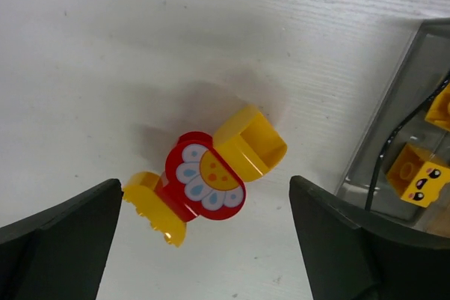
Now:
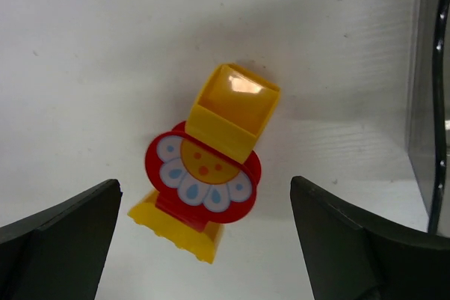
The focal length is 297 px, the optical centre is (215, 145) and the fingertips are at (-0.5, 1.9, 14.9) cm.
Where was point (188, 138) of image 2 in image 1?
[212, 151]
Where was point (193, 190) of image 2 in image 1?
[198, 189]
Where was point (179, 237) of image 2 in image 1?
[159, 219]
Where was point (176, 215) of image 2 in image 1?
[171, 203]
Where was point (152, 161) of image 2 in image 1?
[174, 158]
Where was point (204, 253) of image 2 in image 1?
[174, 237]
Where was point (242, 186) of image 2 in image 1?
[235, 197]
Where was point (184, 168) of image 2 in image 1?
[198, 171]
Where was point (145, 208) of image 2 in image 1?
[140, 190]
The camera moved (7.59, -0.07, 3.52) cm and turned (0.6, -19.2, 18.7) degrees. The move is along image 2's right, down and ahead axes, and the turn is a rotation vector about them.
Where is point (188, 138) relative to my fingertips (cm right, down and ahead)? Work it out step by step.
Match in image 1: (212, 151)
Lens distortion: small
Without the rotation = (212, 151) rotated by (-0.6, 19.2, -18.7) degrees = (316, 138)
Shift in x = 316 - 188 = 128 px
Pixels from centre = 316 - 215 = 101 px
Depth = (focal length · move right - pixels from centre · move ahead) / shift = (297 · 7.59 - 101 · 3.52) / 128 = (2254.23 - 355.52) / 128 = 1898.71 / 128 = 14.8 cm
Right of the camera = (x - centre x) · depth / focal length = (188 - 215) · 14.8 / 297 = -1.3 cm
Down from the camera = (y - centre y) · depth / focal length = (138 - 145) · 14.8 / 297 = -0.3 cm
From the fingertips = (right, down, depth) - fingertips = (-1.3, -0.3, 14.8) - (-0.5, 1.9, 14.9) = (-0.8, -2.2, -0.1) cm
Would the fingertips close on that exact spot? no
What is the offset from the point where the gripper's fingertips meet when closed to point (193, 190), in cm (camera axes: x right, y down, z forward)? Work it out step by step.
Match in image 1: (198, 189)
Lens distortion: small
Without the rotation = (198, 189) rotated by (-0.6, 19.2, -18.7) degrees = (315, 181)
Shift in x = 315 - 193 = 122 px
Pixels from centre = 315 - 215 = 100 px
Depth = (focal length · move right - pixels from centre · move ahead) / shift = (297 · 7.59 - 100 · 3.52) / 122 = (2254.23 - 352) / 122 = 1902.23 / 122 = 15.6 cm
Right of the camera = (x - centre x) · depth / focal length = (193 - 215) · 15.6 / 297 = -1.2 cm
Down from the camera = (y - centre y) · depth / focal length = (190 - 145) · 15.6 / 297 = 2.4 cm
From the fingertips = (right, down, depth) - fingertips = (-1.2, 2.4, 15.6) - (-0.5, 1.9, 14.9) = (-0.7, 0.5, 0.7) cm
Would the fingertips close on that exact spot? yes
